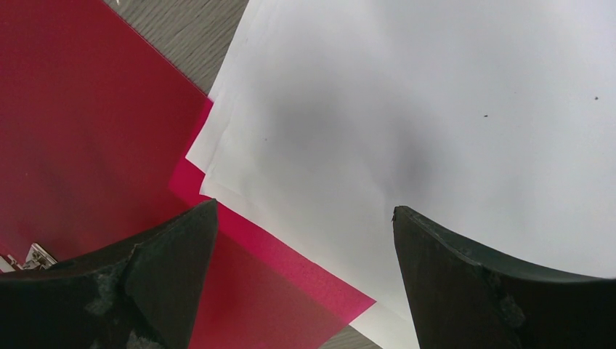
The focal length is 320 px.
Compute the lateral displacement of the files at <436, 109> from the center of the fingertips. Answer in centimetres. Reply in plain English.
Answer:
With respect to the gripper tips, the lateral displacement of the files at <436, 109> is 6.3cm right.
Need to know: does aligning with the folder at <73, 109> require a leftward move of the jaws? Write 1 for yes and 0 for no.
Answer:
1
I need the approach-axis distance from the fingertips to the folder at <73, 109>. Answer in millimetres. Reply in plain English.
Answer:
The approach-axis offset between the TCP and the folder at <73, 109> is 86mm.
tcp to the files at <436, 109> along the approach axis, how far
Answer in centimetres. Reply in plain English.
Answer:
Along the tool axis, the files at <436, 109> sits beyond the tool tip by 3.7cm.
